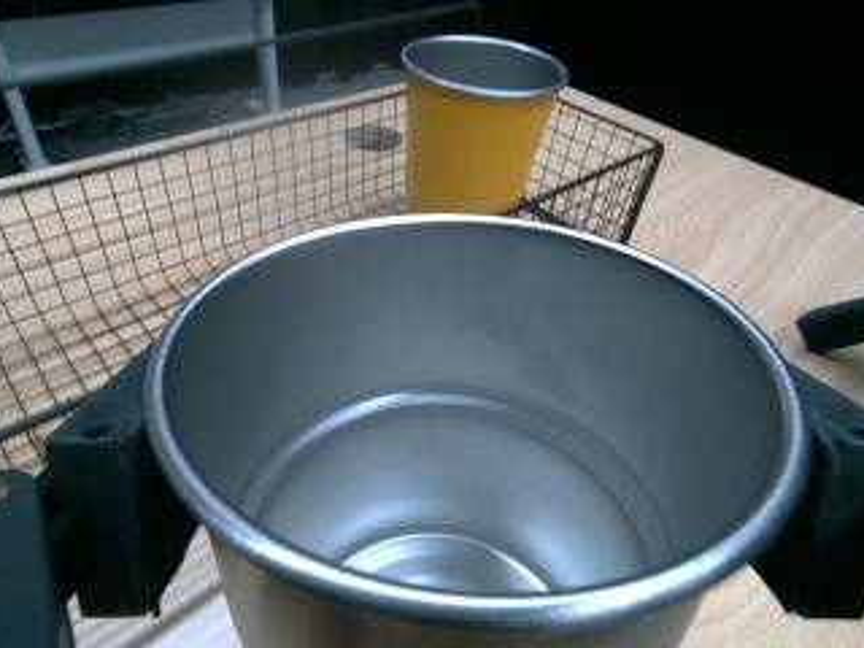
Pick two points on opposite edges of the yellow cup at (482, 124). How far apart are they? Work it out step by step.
True size: about 6.8 cm
Edge pixels: (409, 124), (546, 124)
Size in pixels = 546 - 409 = 137 px
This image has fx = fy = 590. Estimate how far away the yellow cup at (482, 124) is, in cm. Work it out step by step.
Distance = focal length * true size / size in pixels = 590 * 6.8 / 137 = 29.3 cm
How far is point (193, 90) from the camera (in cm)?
213.3
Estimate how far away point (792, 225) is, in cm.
42.6
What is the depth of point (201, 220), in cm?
38.1
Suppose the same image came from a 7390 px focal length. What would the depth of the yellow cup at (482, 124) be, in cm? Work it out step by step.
Distance = focal length * true size / size in pixels = 7390 * 6.8 / 137 = 366.8 cm
